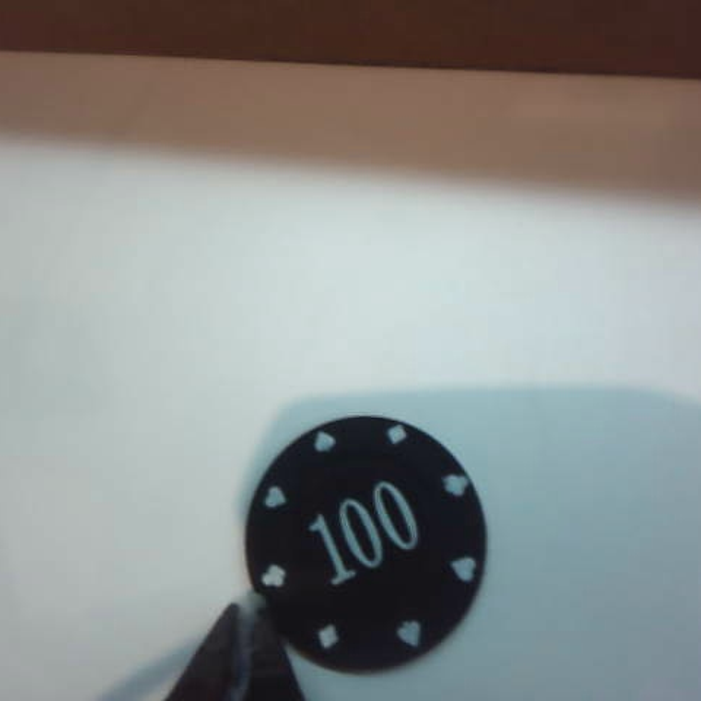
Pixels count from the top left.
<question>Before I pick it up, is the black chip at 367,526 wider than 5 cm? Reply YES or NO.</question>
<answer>NO.</answer>
